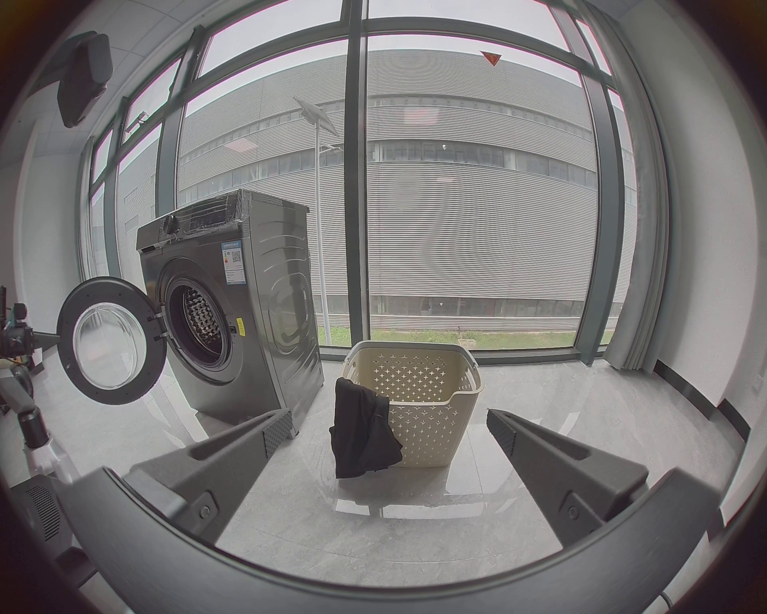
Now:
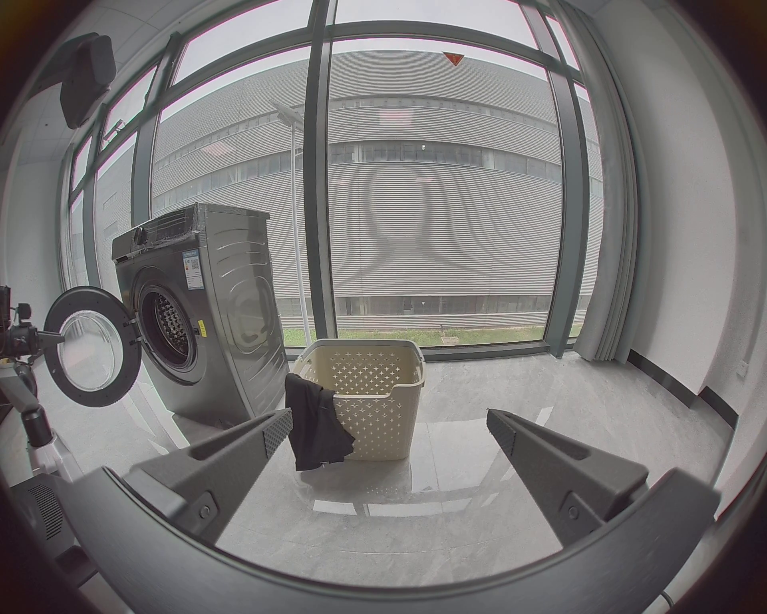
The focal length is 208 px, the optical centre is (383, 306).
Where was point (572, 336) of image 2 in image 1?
[603, 344]
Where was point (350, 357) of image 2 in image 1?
[395, 360]
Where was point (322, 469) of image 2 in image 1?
[365, 476]
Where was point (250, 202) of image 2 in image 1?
[284, 195]
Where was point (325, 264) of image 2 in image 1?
[362, 262]
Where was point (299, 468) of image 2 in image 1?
[339, 475]
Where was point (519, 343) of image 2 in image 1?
[550, 350]
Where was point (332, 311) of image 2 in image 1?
[365, 310]
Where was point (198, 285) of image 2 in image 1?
[239, 279]
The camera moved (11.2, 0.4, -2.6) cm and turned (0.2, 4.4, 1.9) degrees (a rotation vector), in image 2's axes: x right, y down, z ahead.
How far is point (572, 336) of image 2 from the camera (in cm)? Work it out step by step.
In image 1: (603, 344)
Lens distortion: too large to triangulate
Depth ≈ 120.4 cm
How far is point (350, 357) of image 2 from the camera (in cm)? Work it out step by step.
In image 1: (395, 360)
Lens distortion: small
Without the rotation = (395, 360) rotated by (-0.2, -4.4, -1.9) degrees = (381, 361)
Shift in x = 381 − 350 = 31 px
Pixels from centre = 381 − 383 = -2 px
Depth = (focal length × move right − pixels from centre × move ahead) / shift = (208 × 11.2 − (-2) × (-2.6)) / 31 = (2329.6 − 5.2) / 31 = 2324.4 / 31 = 75.0 cm
